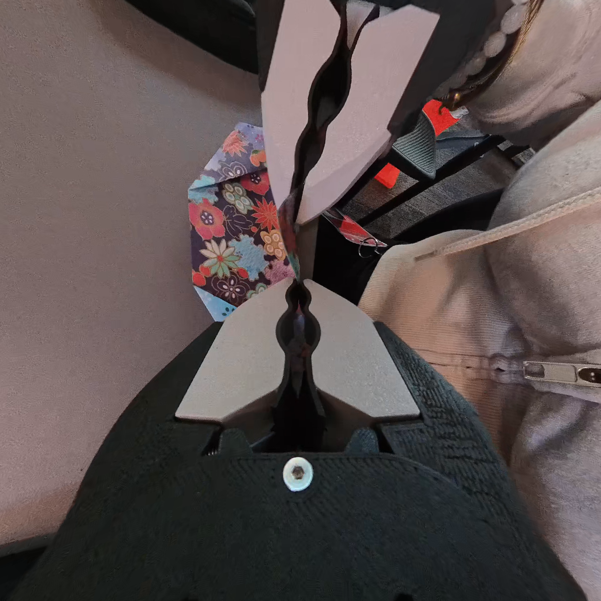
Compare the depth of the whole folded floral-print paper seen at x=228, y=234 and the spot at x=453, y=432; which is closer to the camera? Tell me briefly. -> Should be the spot at x=453, y=432.
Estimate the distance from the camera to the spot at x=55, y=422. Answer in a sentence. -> Its depth is about 9 centimetres.
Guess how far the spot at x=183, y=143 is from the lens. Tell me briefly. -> Maybe 13 centimetres.
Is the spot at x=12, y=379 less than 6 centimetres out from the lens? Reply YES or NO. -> NO
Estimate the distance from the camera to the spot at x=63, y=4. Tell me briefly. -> About 12 centimetres.
